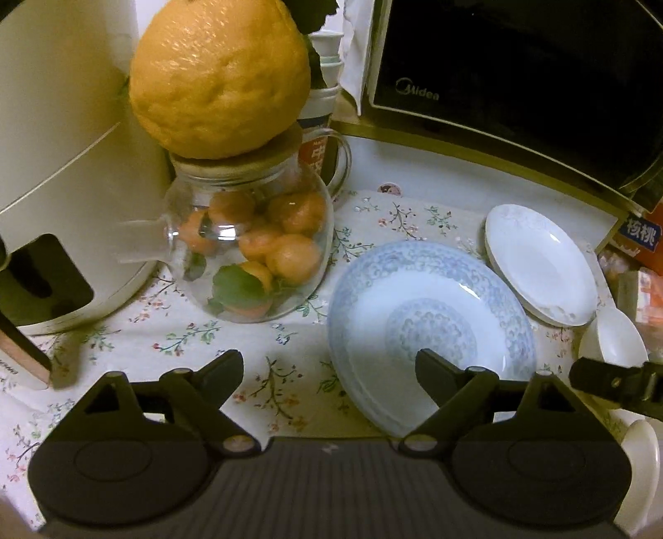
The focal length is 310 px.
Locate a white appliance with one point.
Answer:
(62,166)

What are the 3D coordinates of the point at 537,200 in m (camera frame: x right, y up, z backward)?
(0.288, 0.112, -0.343)

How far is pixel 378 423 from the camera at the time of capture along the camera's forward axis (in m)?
0.184

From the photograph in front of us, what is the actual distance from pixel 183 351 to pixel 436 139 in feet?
1.090

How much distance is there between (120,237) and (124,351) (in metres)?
0.099

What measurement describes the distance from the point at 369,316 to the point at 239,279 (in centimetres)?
10.8

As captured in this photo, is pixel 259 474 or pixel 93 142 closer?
pixel 259 474

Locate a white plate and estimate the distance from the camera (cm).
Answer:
(543,265), 32.3 cm

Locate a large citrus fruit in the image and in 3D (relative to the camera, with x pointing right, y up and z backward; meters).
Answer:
(220, 75), at (-0.044, 0.084, -0.099)

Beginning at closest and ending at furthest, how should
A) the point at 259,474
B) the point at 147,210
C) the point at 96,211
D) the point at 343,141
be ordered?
1. the point at 259,474
2. the point at 96,211
3. the point at 147,210
4. the point at 343,141

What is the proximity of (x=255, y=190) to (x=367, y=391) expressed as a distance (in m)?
0.156

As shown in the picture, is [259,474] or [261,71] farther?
[261,71]

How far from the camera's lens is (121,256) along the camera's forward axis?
16.2 cm

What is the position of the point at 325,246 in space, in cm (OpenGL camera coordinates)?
(-0.2, 2.7, -23.9)

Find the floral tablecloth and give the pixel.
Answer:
[249, 373]

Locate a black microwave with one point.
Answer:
(518,71)

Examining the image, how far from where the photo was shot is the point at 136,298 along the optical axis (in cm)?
23.4

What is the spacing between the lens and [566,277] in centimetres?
31.6

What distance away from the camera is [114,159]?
0.160 meters

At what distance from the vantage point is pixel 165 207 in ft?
0.626

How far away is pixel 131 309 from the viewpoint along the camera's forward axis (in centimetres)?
22.7

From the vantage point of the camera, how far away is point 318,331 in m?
0.237

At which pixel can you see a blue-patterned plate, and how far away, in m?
(431, 328), 0.251 m
